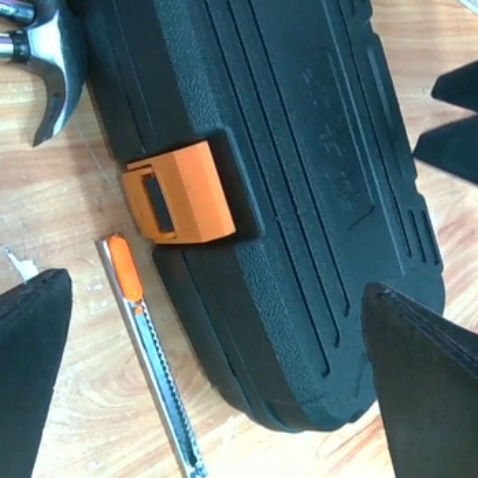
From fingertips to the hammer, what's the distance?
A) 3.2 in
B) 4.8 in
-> B
